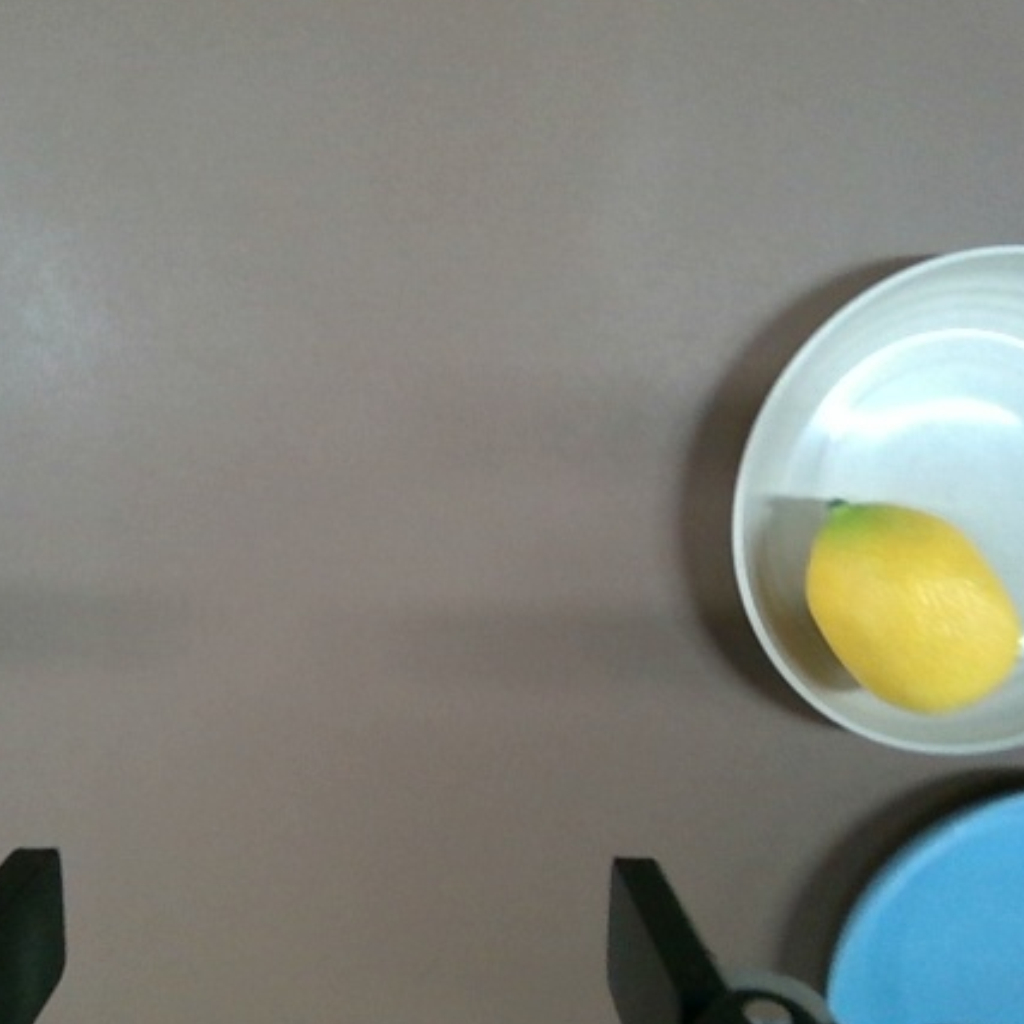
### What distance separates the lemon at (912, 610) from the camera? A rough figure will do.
0.32 m.

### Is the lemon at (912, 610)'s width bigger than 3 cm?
Yes.

